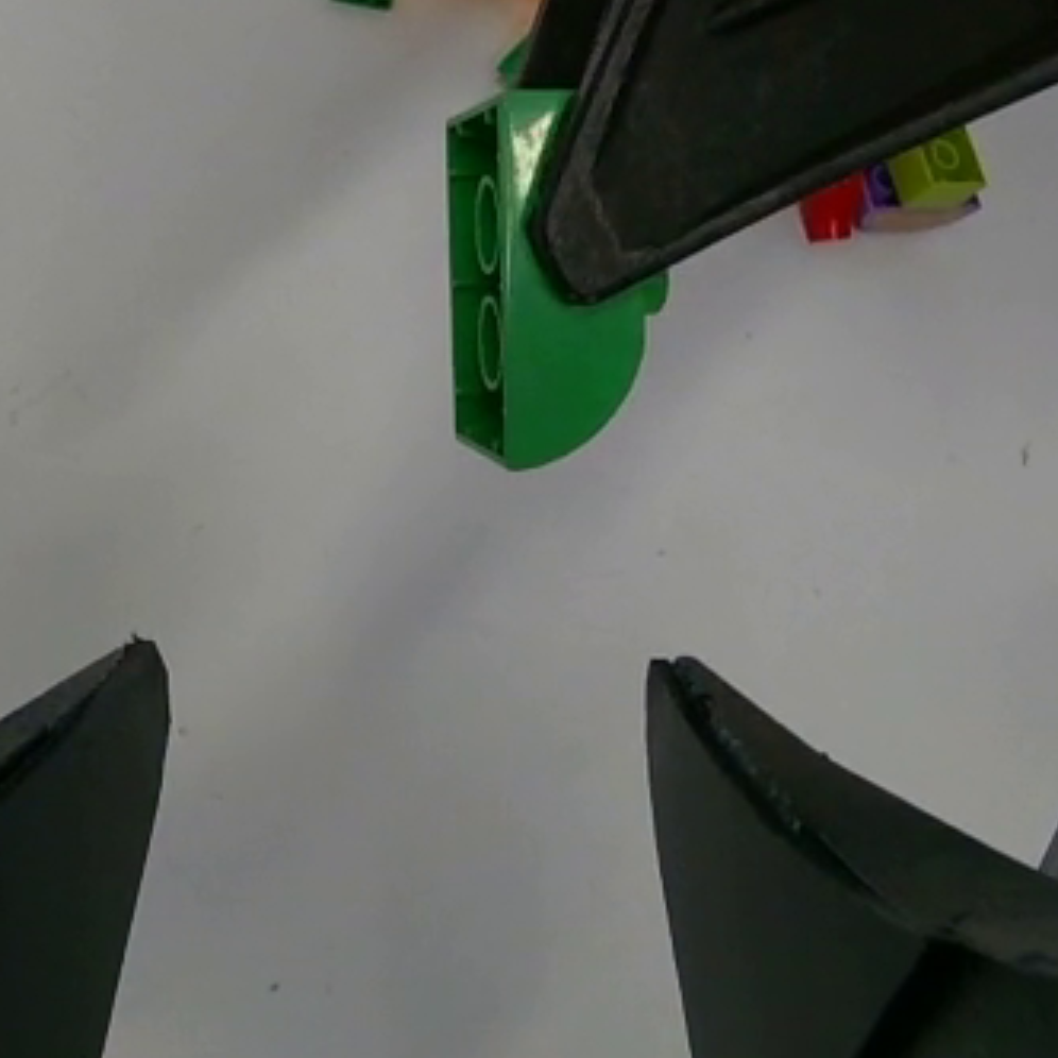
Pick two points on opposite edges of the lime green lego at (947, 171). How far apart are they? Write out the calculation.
True size ≈ 3.8 cm
Edges: (899, 191), (979, 159)
Size in the image = √((979 − 899)² + (191 − 159)²) = 86 px
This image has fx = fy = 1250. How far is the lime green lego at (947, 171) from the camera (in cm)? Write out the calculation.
Depth = focal length × true size / size in the image = 1250 × 3.8 / 86 = 55.2 cm
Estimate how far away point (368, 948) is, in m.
0.378
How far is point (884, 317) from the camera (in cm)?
53.3
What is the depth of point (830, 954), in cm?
7.9
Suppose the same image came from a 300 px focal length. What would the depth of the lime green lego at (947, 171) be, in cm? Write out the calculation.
Depth = focal length × true size / size in the image = 300 × 3.8 / 86 = 13.3 cm
